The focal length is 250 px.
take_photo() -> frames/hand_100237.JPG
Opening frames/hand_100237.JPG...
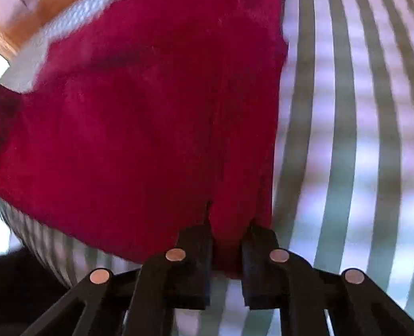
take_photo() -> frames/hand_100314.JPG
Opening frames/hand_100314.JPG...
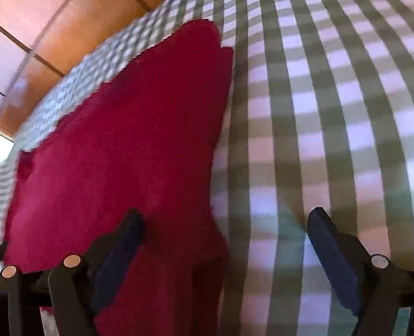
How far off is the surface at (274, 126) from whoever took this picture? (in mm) 153 mm.
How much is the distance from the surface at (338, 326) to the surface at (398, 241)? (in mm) 50 mm.
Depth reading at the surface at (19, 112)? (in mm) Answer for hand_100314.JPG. 856 mm.
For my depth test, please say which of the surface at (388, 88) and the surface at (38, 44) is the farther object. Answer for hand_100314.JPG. The surface at (38, 44).
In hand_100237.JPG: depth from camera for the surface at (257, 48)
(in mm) 159 mm.
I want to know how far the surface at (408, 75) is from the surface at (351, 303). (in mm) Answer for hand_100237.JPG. 152 mm.
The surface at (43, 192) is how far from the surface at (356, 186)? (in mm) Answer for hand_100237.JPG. 250 mm.
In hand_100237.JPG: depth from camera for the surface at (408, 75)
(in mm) 115 mm.
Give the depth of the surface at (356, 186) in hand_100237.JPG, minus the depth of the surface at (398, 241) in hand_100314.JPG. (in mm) 24 mm.
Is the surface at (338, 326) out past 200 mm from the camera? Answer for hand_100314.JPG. No.
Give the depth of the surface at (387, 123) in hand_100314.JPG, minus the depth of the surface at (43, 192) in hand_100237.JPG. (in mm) -89 mm.
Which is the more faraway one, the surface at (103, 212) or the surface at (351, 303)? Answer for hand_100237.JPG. The surface at (103, 212).
